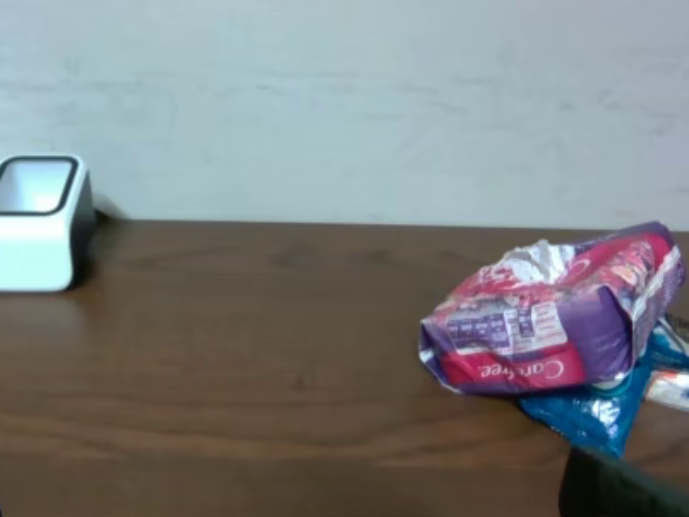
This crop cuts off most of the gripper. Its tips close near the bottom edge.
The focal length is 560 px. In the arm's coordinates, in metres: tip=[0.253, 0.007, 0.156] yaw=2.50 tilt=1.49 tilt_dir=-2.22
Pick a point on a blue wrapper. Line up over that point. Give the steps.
Blue wrapper: at (604, 411)
Where the gripper would land: below the picture
Error right in the picture ≈ 0.201 m
Error up in the picture ≈ 0.186 m
Picture right, in the arm's axes = (cos(yaw), sin(yaw)) = (cos(2.50), sin(2.50)) = (-0.801, 0.598)
Picture up, in the arm's axes = (-sin(yaw), cos(yaw)) = (-0.598, -0.801)
Move = error right * picture right + error up * picture up = 0.201 * (-0.801, 0.598) + 0.186 * (-0.598, -0.801) = (-0.272, -0.029) m
New position = tip + move = (0.253, 0.007) + (-0.272, -0.029) = (-0.019, -0.022) m
Length of the move = sqrt((-0.272)^2 + (-0.029)^2) = 0.274 m
Lined up to begin with (within 0.02 m)? 0.274 >= 0.02, so no
